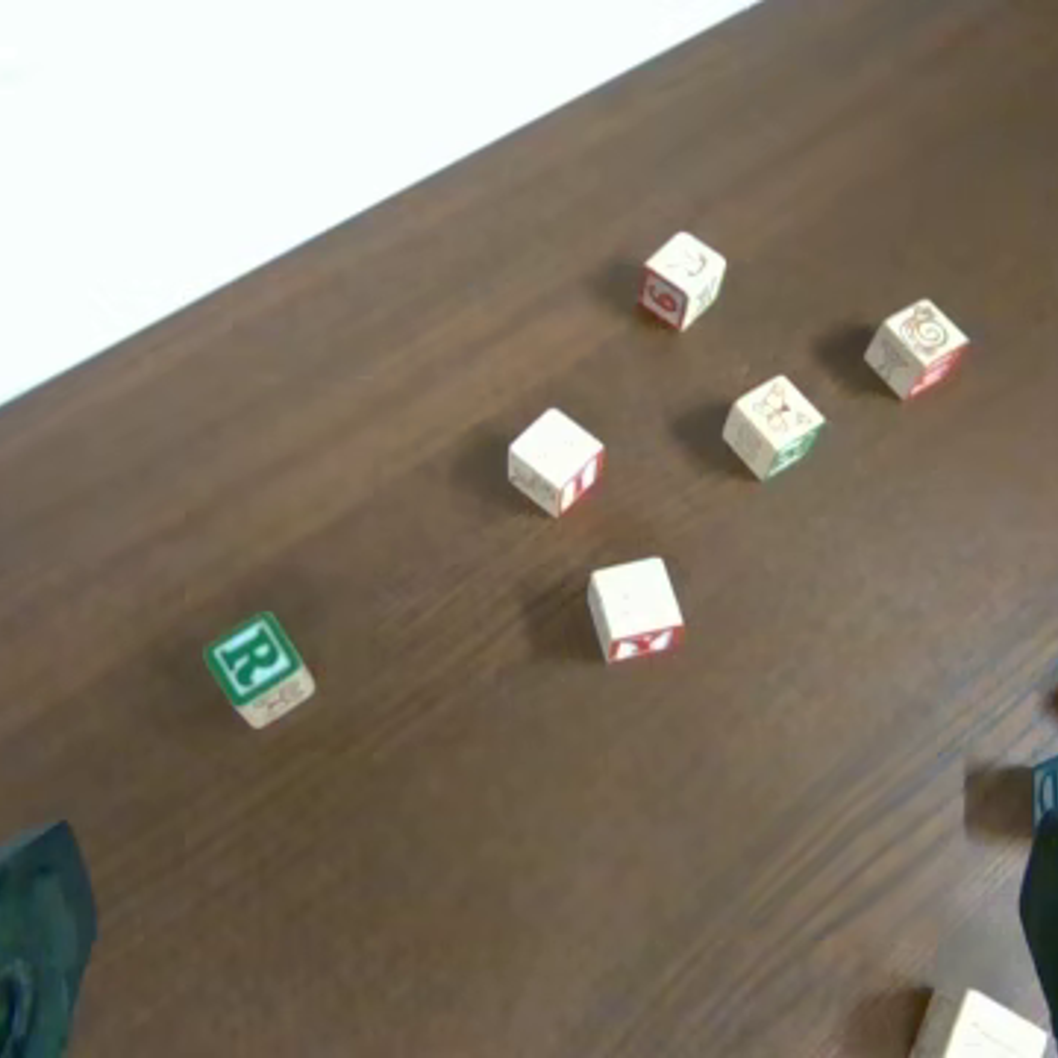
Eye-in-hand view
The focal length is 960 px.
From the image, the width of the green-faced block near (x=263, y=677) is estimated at 3.0 centimetres.
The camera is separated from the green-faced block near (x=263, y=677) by 36.9 centimetres.
